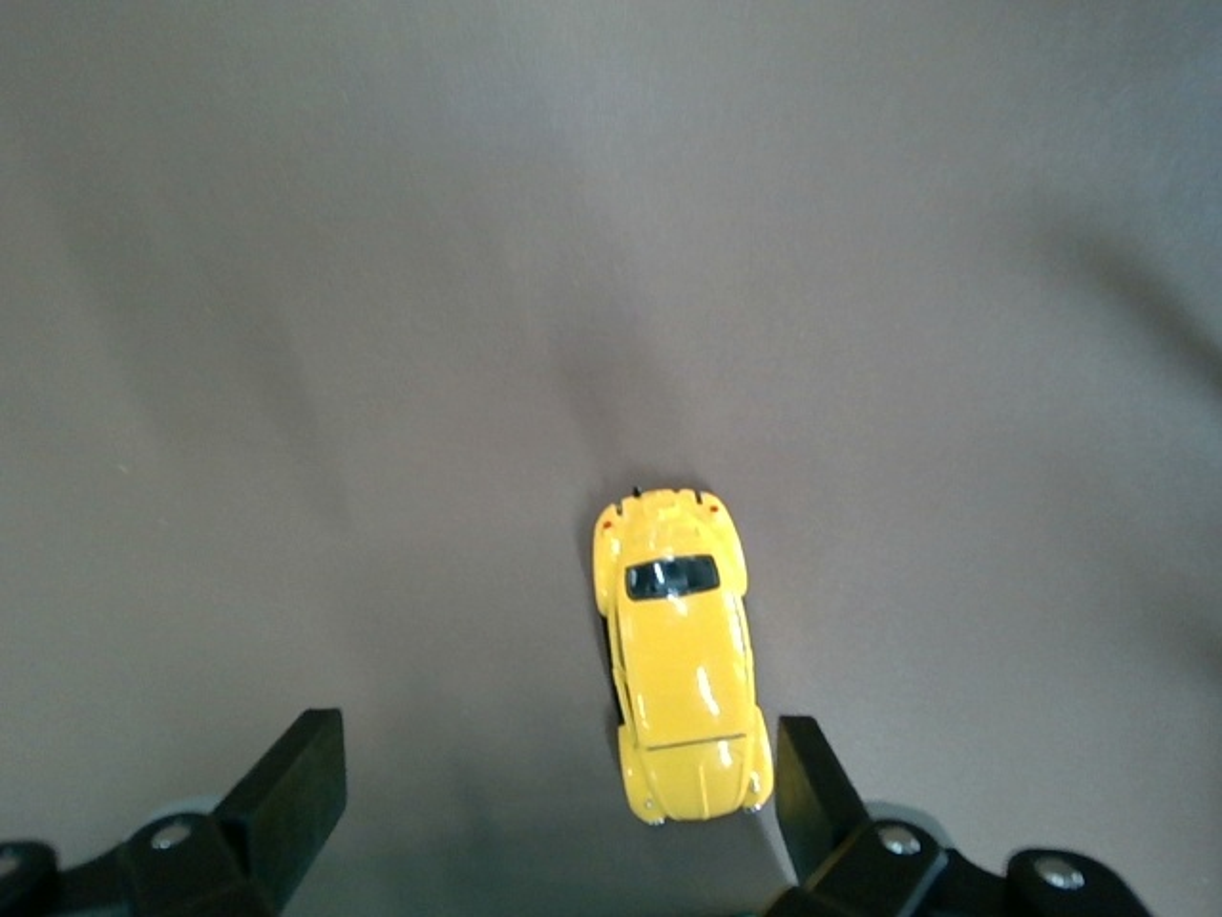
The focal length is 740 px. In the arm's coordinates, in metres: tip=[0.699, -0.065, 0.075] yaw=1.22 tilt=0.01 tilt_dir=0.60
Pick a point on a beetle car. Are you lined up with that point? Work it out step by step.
Beetle car: at (669, 549)
Going straight down, the gripper lands at: (577, 613)
Gap right in the image ≈ 0.027 m
Gap up in the image ≈ 0.031 m
Image right, in the arm's axes = (cos(yaw), sin(yaw)) = (cos(1.22), sin(1.22)) = (0.344, 0.939)
Image up, in the arm's axes = (-sin(yaw), cos(yaw)) = (-0.939, 0.344)
Move = gap right · image right + gap up · image up = 0.027 · (0.344, 0.939) + 0.031 · (-0.939, 0.344) = (-0.020, 0.036) m
Target = tip + move = (0.699, -0.065) + (-0.020, 0.036) = (0.679, -0.029) m
Distance to move = √((-0.020)² + 0.036²) = 0.041 m
Lined up (within 0.02 m)? 0.041 ≥ 0.02, so no
